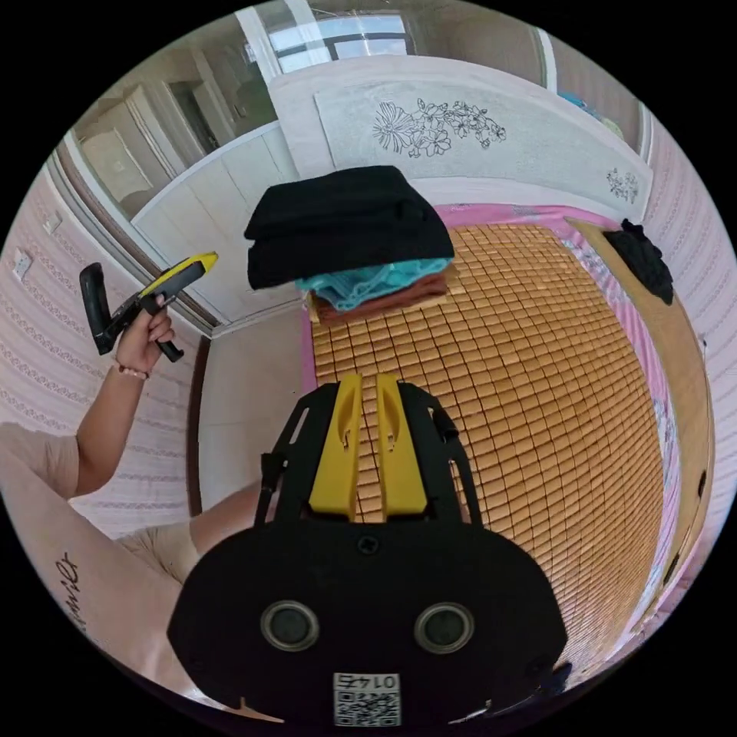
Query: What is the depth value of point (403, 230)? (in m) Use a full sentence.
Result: From the viewpoint of this photo, point (403, 230) is 0.287 m away.
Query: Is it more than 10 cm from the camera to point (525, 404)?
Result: yes
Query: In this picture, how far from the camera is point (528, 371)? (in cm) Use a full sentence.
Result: The distance from the camera to point (528, 371) is 32.4 cm.
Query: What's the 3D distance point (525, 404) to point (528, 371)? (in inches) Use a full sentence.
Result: Taking depth into account, point (525, 404) and point (528, 371) are 2.4 in apart.
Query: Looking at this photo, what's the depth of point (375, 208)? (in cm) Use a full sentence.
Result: The camera is separated from point (375, 208) by 27.5 cm.
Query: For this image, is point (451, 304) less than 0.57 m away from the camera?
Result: yes
